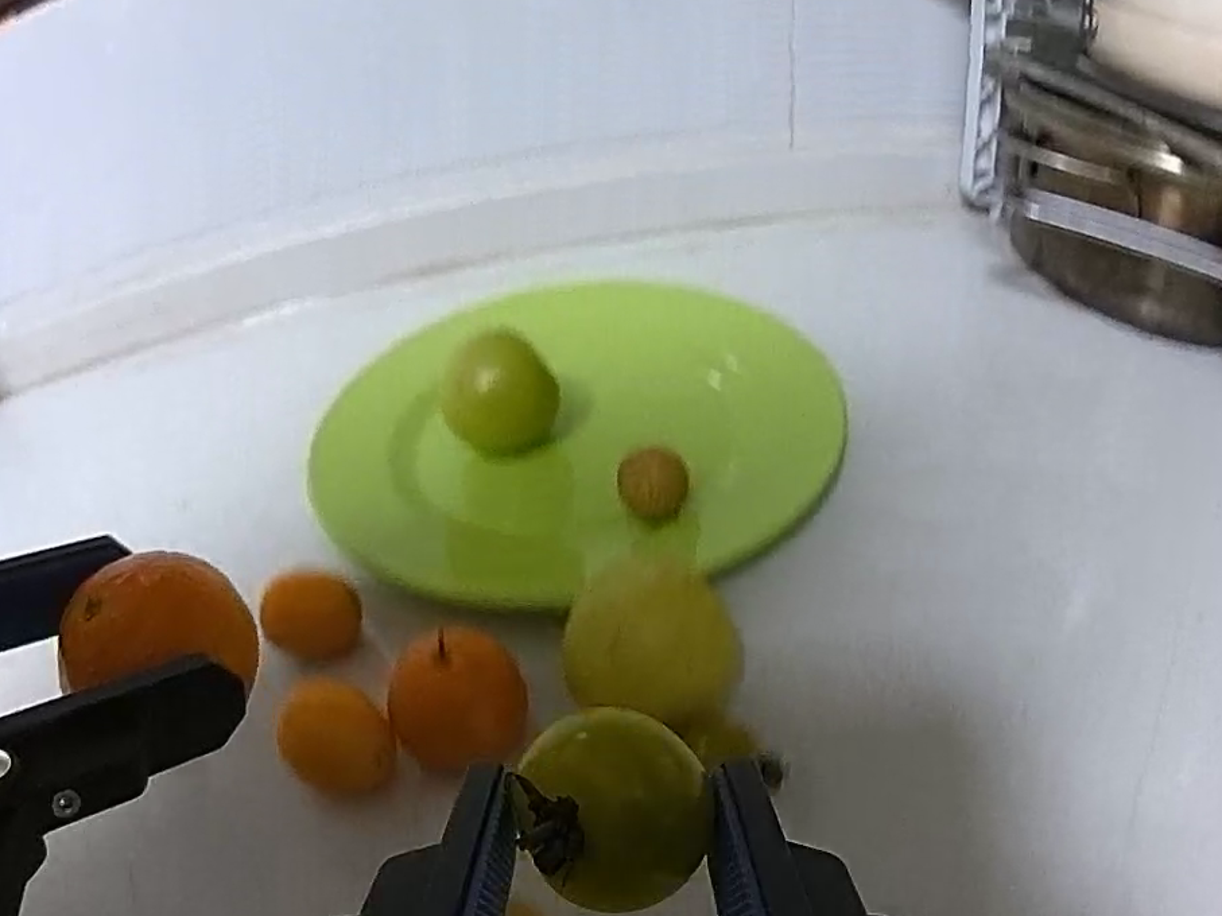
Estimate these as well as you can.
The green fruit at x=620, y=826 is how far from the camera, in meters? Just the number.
0.102

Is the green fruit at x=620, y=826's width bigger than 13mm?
Yes

